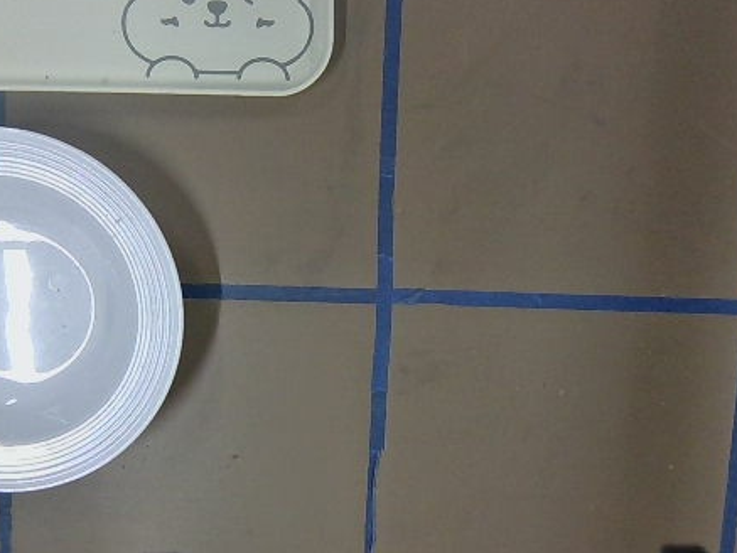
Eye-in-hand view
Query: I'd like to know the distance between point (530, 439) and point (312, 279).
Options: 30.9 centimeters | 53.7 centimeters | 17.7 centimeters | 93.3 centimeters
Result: 17.7 centimeters
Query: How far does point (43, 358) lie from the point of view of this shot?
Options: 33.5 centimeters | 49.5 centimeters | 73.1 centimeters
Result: 49.5 centimeters
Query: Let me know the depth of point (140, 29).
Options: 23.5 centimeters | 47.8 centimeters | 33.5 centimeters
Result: 47.8 centimeters
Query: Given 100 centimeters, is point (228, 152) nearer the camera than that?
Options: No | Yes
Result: Yes
